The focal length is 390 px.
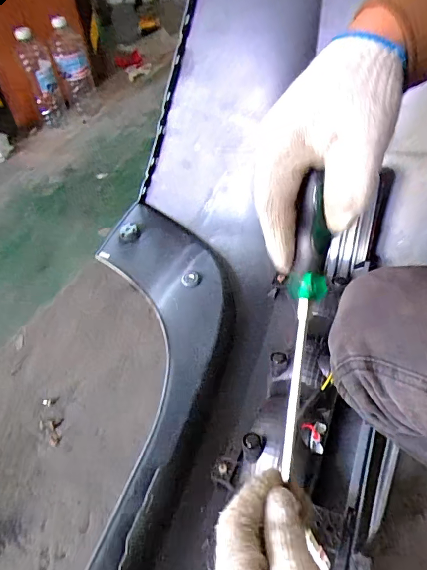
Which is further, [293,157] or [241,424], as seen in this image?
[241,424]

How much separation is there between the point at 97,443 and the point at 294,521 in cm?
38.3

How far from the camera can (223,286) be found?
2.081ft

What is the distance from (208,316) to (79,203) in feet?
1.939

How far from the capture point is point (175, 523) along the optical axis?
482 millimetres

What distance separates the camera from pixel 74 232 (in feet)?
3.144

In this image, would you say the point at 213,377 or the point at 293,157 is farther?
the point at 213,377

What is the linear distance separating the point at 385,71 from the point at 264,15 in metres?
0.503

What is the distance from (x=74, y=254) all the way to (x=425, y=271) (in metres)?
0.749

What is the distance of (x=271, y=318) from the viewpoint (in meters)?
0.641

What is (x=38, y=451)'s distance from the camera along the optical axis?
1.897ft

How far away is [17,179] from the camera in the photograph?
44.28 inches

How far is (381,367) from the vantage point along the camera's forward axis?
0.321 meters

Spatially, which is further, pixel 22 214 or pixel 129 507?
pixel 22 214

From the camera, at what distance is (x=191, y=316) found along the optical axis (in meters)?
0.595

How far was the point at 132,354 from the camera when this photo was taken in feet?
2.258

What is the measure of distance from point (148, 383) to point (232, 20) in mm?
601

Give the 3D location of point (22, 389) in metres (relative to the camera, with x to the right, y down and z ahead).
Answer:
(-0.319, 0.174, 0.657)

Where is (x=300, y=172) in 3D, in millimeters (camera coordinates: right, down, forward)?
(58, -76, 264)

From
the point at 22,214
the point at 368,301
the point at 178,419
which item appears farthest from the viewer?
the point at 22,214

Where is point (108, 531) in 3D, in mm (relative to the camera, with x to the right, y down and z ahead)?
(-116, 272, 434)

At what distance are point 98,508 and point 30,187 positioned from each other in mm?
854

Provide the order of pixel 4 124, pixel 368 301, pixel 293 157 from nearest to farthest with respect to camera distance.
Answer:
pixel 293 157 → pixel 368 301 → pixel 4 124
